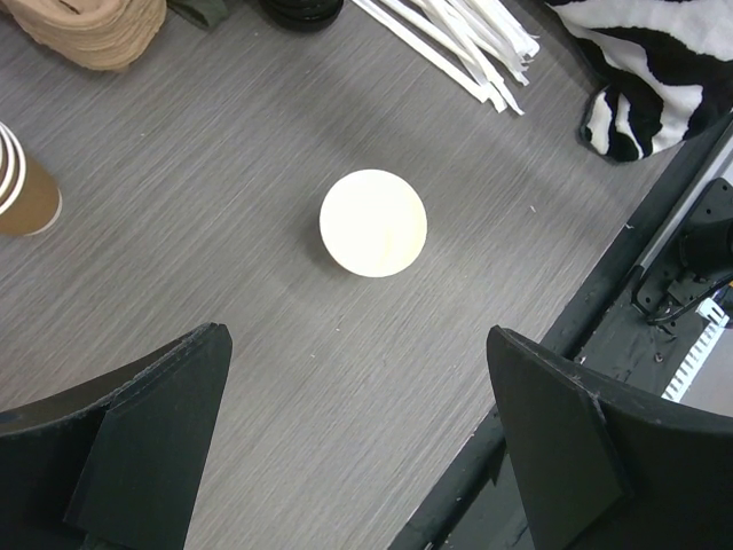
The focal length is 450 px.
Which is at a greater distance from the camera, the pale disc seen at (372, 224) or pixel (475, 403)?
pixel (475, 403)
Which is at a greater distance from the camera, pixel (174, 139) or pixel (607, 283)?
pixel (607, 283)
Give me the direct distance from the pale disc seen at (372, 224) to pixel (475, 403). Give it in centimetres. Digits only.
22.1
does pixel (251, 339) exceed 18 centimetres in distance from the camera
yes
